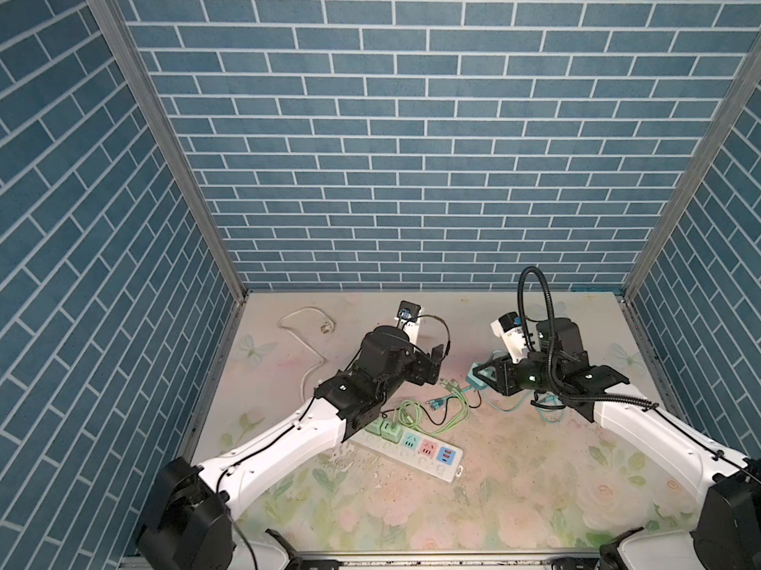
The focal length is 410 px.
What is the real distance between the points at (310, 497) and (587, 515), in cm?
57.2
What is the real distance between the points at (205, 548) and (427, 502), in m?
0.514
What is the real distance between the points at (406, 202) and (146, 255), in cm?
59.7
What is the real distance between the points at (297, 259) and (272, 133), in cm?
36.3
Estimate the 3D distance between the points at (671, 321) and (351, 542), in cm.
95.2
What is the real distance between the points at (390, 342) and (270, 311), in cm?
73.5
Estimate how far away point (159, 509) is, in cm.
43.1
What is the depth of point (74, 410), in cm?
66.5
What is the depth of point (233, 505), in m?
0.436
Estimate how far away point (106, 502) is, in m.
0.733
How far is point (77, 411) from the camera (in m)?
0.672
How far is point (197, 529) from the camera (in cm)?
40.5
